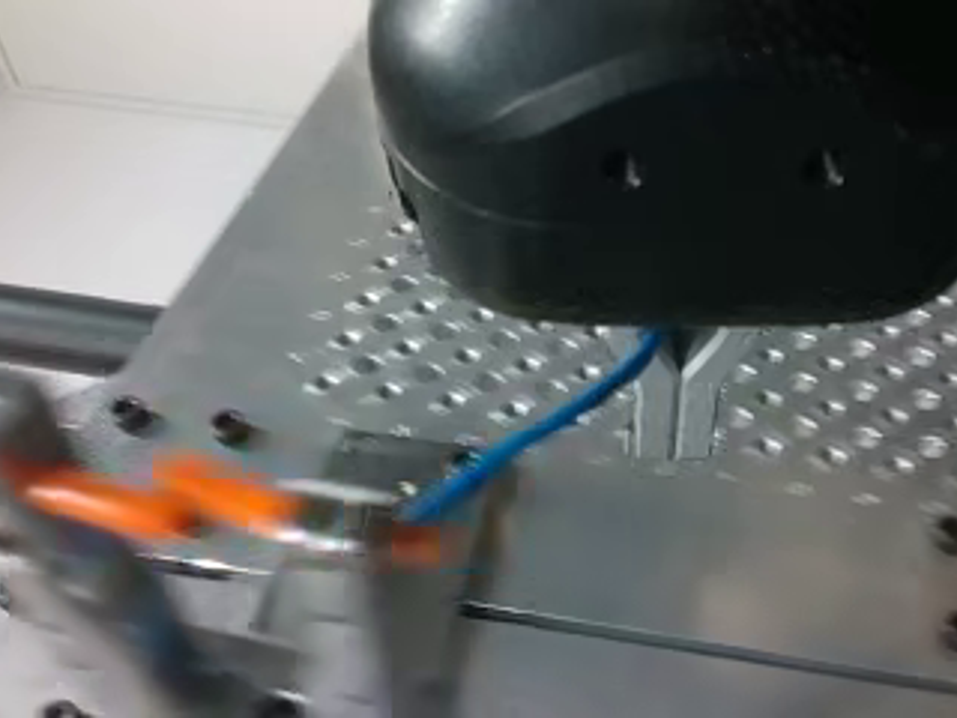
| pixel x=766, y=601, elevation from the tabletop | 0 mm. |
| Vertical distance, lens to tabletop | 217 mm. |
